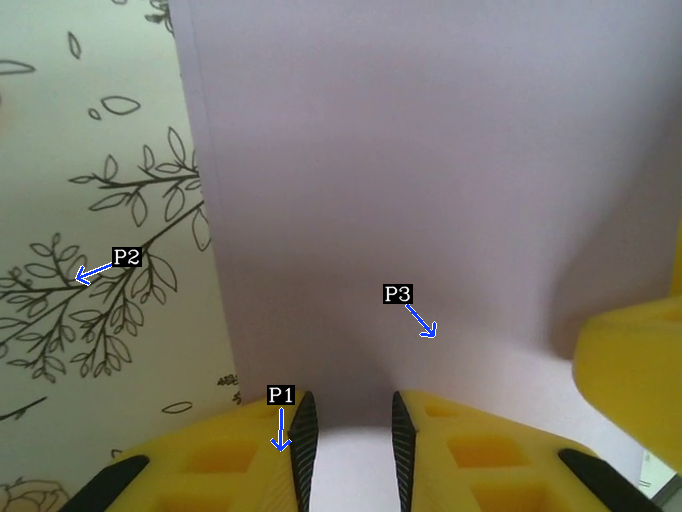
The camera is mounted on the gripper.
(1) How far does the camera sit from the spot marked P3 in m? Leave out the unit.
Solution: 0.100
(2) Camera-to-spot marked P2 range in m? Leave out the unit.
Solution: 0.068
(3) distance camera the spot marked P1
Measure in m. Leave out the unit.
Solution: 0.067
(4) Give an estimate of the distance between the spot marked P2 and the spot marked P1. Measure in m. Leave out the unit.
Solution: 0.044
